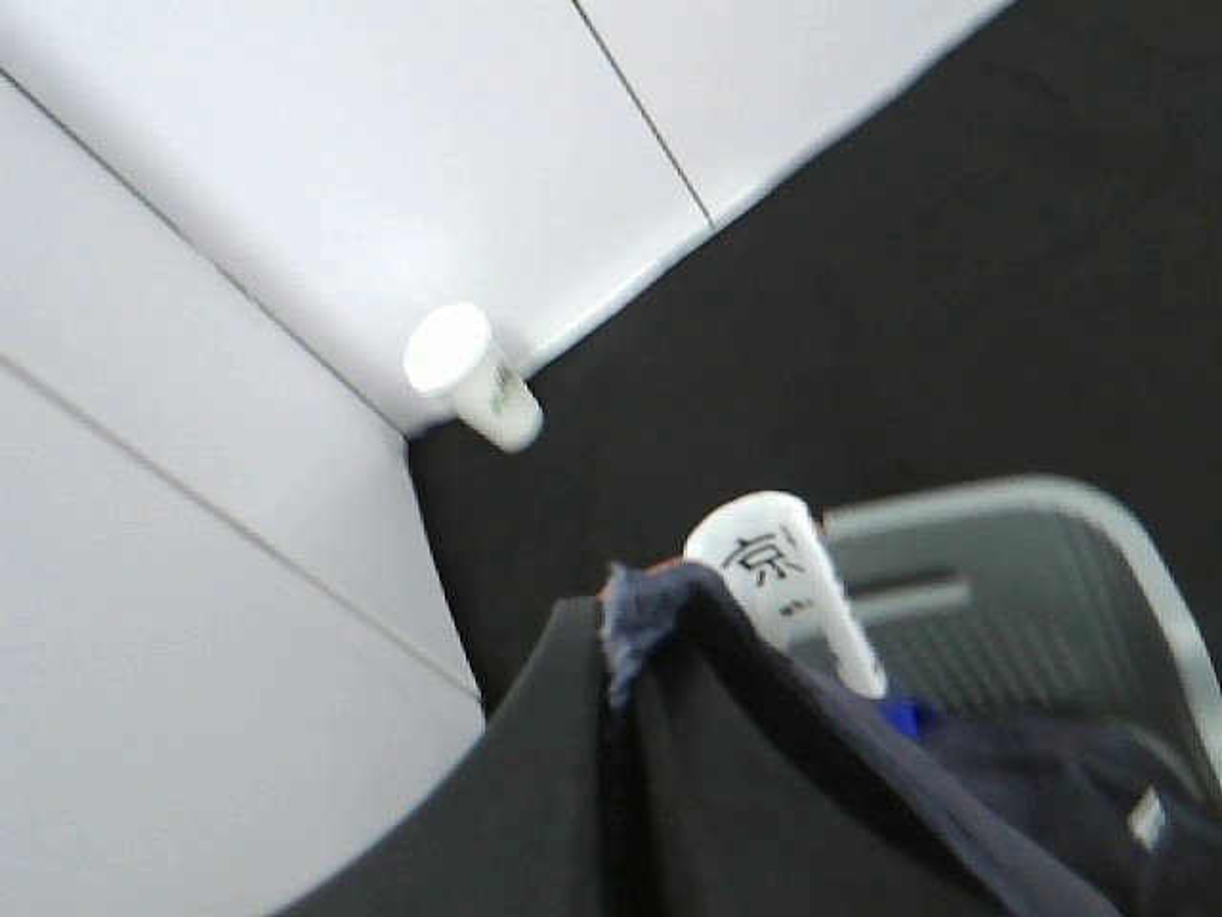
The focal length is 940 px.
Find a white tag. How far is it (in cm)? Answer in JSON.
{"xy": [1148, 820], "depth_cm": 39.8}
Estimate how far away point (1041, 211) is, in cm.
73.2
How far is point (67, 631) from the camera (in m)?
0.403
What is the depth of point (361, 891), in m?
0.061
